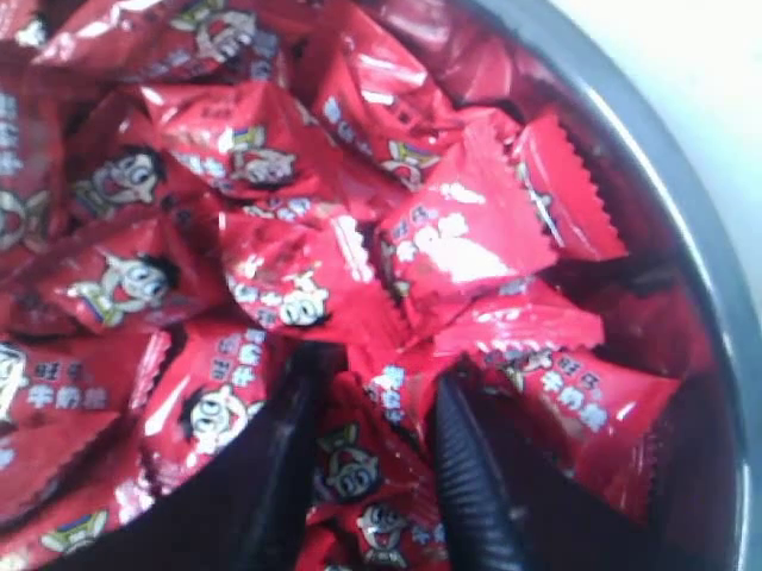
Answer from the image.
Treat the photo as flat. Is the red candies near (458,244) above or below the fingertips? above
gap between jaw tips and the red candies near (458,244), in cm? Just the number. 4.2
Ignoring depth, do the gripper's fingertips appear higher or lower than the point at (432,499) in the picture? higher
